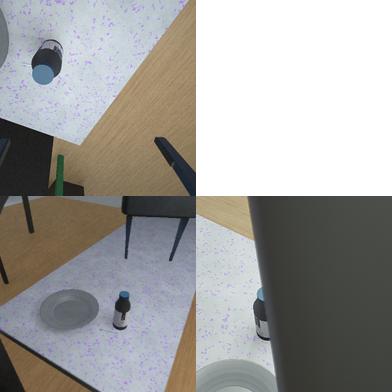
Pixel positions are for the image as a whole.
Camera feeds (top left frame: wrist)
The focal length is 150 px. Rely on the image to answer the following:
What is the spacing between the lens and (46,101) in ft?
1.23

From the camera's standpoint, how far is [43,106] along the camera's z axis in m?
0.38

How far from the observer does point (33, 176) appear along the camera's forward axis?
1.954 ft

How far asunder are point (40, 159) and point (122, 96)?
3.115ft

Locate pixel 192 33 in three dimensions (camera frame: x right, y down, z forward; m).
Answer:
(0.674, -0.471, 1.261)

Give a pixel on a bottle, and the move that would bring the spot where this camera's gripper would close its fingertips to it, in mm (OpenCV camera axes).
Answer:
(47,62), offset (-61, -82, 99)

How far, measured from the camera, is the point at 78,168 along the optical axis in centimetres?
188.1

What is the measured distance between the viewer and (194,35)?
50.04 inches

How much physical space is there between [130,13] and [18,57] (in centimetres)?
24.4

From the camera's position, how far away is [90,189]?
7.027 ft

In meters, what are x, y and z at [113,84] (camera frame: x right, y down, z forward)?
(0.034, -0.034, 0.383)

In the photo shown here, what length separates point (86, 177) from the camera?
1998mm

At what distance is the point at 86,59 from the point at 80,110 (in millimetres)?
138

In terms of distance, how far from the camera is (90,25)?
1.007 ft

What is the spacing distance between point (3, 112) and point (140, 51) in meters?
0.36
